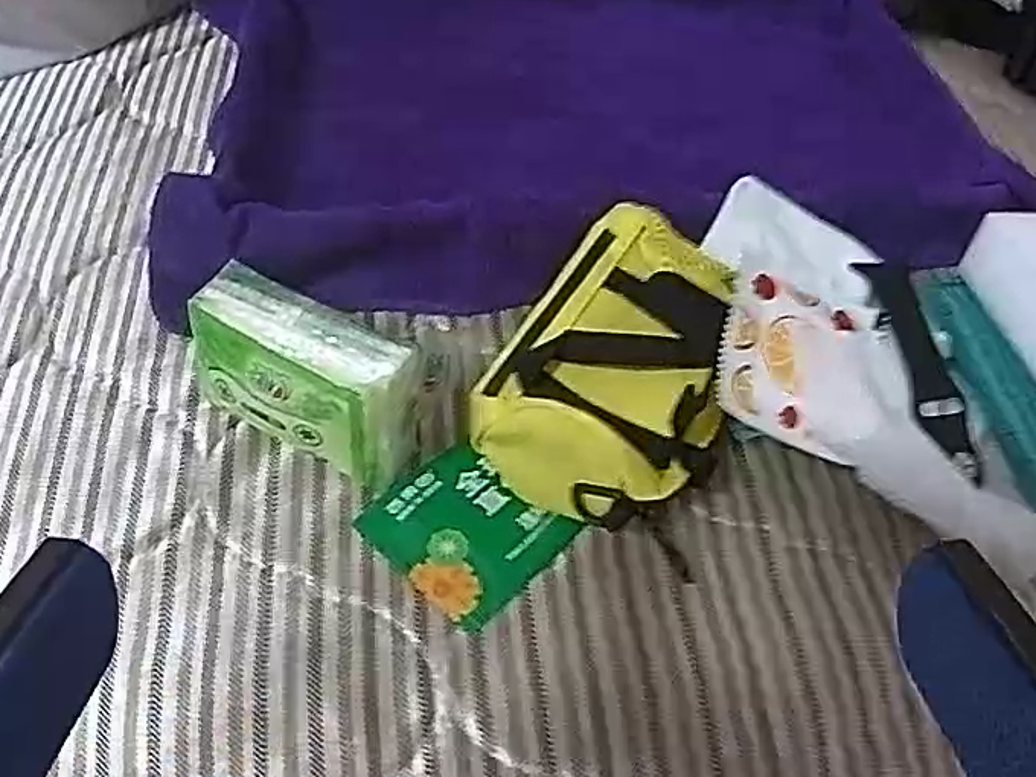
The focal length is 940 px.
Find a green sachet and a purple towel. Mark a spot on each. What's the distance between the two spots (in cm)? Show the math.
Green sachet: at (471, 540), depth ≈ 28.4 cm
Purple towel: at (570, 105), depth ≈ 43.8 cm
Offset in the image plane ≈ 16.8 cm
Depth offset = 43.8 − 28.4 = 15.4 cm
Total distance = √(offset in the image plane² + depth offset²) = √(16.8² + 15.4²) = 22.8 cm
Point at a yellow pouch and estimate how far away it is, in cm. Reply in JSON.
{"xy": [611, 366], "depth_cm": 29.7}
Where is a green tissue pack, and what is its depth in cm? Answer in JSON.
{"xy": [306, 366], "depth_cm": 26.9}
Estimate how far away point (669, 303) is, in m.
0.30
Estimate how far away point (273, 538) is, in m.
0.28
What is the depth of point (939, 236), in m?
0.37
